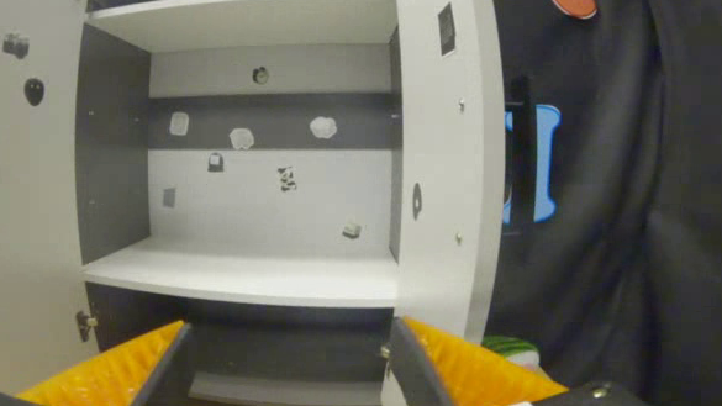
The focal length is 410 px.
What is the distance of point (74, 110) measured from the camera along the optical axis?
0.43 meters

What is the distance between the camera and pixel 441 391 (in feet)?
0.33

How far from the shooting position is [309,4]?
0.47 meters

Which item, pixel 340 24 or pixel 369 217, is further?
pixel 369 217

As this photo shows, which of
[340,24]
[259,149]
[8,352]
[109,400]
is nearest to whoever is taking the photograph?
[109,400]

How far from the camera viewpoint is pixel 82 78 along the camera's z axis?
1.454ft

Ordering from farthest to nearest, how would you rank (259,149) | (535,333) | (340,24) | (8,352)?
1. (535,333)
2. (259,149)
3. (340,24)
4. (8,352)

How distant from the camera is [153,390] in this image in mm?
93

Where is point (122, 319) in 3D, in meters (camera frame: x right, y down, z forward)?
(-0.422, 0.257, 0.604)

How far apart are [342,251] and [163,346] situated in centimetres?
67.9

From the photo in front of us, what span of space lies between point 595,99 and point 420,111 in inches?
29.21

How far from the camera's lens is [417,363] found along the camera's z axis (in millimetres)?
122

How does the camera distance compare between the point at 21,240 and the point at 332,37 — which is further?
the point at 332,37

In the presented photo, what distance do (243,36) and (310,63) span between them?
151 mm

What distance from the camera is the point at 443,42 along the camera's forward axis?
28.0 centimetres

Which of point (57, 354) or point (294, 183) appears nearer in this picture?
point (57, 354)

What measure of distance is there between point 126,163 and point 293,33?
410mm

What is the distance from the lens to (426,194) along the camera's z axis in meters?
0.38

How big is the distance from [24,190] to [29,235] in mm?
64

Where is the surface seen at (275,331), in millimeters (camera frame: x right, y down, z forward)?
(-181, 334, 841)

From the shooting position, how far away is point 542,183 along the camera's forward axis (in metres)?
0.90

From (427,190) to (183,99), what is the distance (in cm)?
58.9

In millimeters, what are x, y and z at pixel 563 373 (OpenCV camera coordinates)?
(668, 620, 1041)
